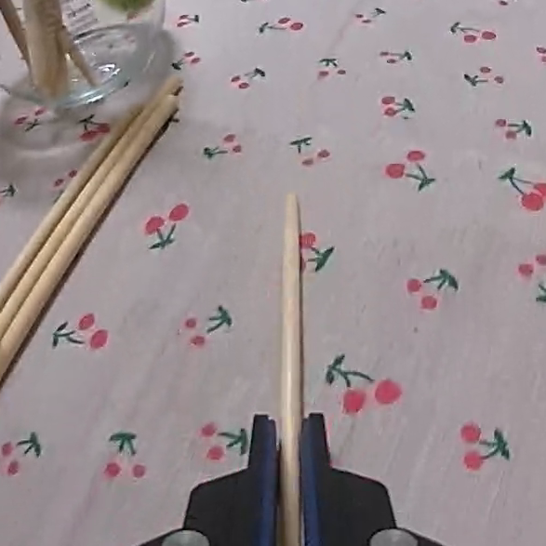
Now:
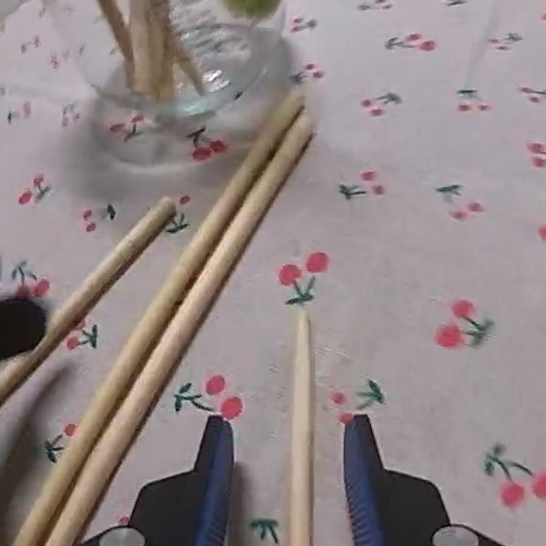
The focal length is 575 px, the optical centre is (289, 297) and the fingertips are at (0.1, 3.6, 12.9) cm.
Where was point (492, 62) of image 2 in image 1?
[355, 34]
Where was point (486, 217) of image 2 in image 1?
[335, 162]
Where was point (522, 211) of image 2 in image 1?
[369, 155]
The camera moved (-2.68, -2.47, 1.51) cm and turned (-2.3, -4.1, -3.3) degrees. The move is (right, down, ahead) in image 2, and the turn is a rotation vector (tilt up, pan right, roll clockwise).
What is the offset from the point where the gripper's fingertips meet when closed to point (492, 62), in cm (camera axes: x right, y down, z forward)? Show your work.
Same point in image 1: (355, 34)
Lens distortion: too large to triangulate
Depth ≈ 18.6 cm
Right of the camera ≈ 7.3 cm
Down from the camera ≈ -8.5 cm
Offset = (right, down, depth) - fingertips = (7.3, -8.5, 18.6) - (0.1, 3.6, 12.9) = (7.2, -12.1, 5.7) cm
Between the fingers? no
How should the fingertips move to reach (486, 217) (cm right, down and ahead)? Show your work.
Same point in image 1: (335, 162)
Lens distortion: too large to triangulate
Depth ≈ 15.5 cm
Right of the camera ≈ 5.6 cm
Down from the camera ≈ -2.3 cm
Offset = (right, down, depth) - fingertips = (5.6, -2.3, 15.5) - (0.1, 3.6, 12.9) = (5.5, -5.9, 2.6) cm
Between the fingers? no
